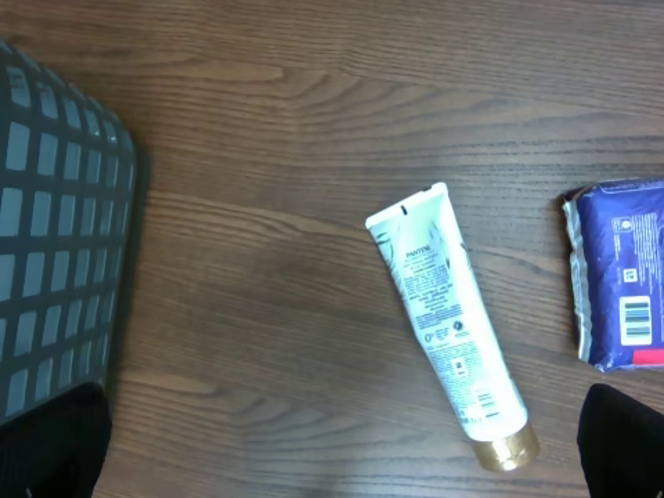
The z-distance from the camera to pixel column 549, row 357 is 36 cm.
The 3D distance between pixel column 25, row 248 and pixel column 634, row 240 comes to 38 cm.
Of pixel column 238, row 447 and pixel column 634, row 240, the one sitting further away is pixel column 238, row 447.
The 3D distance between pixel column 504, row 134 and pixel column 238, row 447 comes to 35 cm.
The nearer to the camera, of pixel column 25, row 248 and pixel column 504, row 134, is pixel column 25, row 248.
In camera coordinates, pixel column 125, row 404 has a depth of 42 cm.
